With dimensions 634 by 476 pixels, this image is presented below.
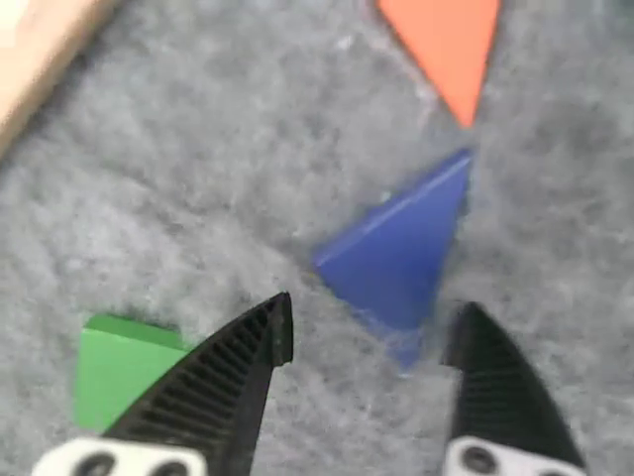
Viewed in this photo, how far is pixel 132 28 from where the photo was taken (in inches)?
4.10

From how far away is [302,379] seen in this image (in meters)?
0.142

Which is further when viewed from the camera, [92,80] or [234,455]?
[92,80]

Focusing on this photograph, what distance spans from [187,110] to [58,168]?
0.037 m

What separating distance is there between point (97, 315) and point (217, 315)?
3.5 cm

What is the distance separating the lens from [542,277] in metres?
0.133

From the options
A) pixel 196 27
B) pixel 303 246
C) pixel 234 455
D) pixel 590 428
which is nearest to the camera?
pixel 234 455

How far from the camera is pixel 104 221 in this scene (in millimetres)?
121

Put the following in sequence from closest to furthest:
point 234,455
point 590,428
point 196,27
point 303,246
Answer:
point 234,455 → point 196,27 → point 303,246 → point 590,428

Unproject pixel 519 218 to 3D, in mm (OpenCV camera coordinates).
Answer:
(58, -4, 126)

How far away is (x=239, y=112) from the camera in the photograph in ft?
0.368

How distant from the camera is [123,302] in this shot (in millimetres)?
130

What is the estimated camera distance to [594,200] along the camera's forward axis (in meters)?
0.125

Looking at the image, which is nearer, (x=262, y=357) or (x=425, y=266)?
(x=262, y=357)

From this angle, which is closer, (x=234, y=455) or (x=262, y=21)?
(x=234, y=455)

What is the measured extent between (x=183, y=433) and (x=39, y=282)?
0.075 meters

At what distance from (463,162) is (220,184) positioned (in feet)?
0.209

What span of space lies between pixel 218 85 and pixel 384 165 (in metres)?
0.046

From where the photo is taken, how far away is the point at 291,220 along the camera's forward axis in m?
0.123

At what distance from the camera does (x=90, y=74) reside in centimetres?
10.8

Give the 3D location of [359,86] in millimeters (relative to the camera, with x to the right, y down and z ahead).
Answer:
(11, -36, 111)

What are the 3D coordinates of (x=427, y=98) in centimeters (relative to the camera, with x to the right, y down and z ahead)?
(2.8, -3.3, 11.2)
